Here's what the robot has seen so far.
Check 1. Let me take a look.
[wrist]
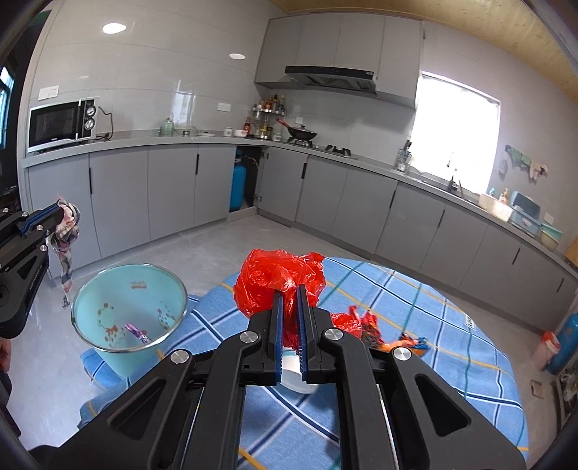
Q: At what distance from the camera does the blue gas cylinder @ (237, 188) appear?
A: About 6.8 ft.
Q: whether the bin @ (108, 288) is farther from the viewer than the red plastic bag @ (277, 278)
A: yes
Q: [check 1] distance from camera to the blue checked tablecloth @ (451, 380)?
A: That's 0.7 ft.
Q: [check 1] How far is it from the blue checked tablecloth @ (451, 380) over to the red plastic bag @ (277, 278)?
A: Straight line: 1.2 ft.
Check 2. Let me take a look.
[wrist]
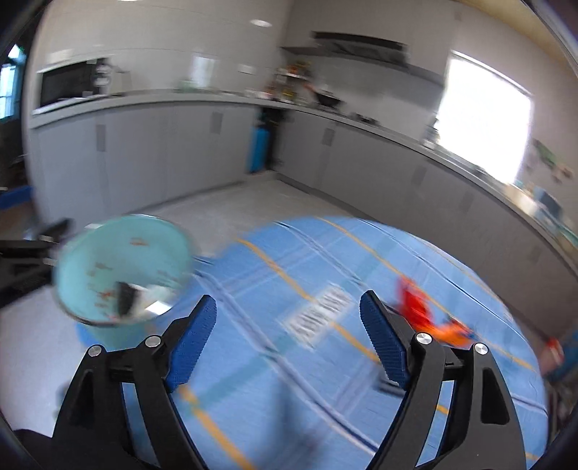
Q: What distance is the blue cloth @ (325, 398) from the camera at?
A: It's roughly 0.5 ft from the lens.
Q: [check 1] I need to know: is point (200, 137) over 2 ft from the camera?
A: yes
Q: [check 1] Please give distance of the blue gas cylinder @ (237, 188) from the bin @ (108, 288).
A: Straight line: 6.0 ft.
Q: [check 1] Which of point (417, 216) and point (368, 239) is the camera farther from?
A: Point (368, 239), it's more distant.
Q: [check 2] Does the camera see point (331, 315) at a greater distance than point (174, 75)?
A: no
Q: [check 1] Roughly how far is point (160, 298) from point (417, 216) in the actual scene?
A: It comes to 5.8 ft.
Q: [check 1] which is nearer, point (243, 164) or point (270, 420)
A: Should be point (270, 420).
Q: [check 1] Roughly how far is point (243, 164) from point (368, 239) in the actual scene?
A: It comes to 4.5 ft.
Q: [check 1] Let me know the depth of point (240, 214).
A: I'd estimate 7.2 ft.
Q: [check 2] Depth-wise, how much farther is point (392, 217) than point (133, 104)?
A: That's about 2.8 ft.
